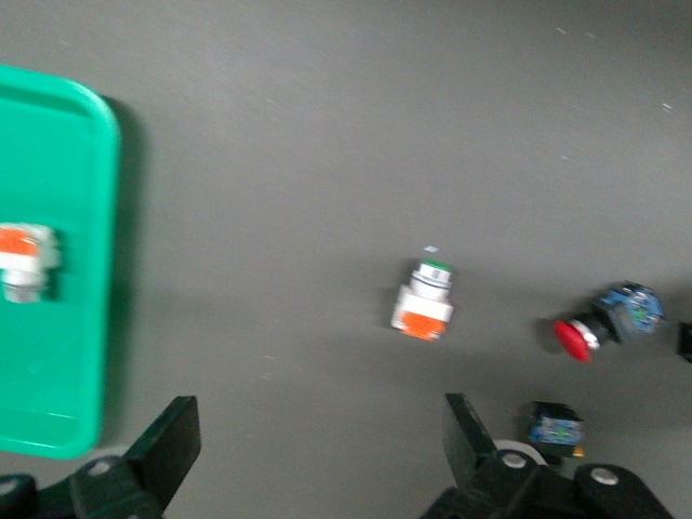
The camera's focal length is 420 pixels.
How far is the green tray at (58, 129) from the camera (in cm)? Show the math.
Physical size ≈ 32.7 cm
Opposite edges: (59, 78), (59, 457)
Size in pixels = 457 - 78 = 379 px
Depth = focal length * physical size / size in pixels = 420 * 32.7 / 379 = 36.2 cm
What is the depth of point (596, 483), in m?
0.09
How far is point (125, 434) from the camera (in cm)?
40.8
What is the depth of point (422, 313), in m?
0.34
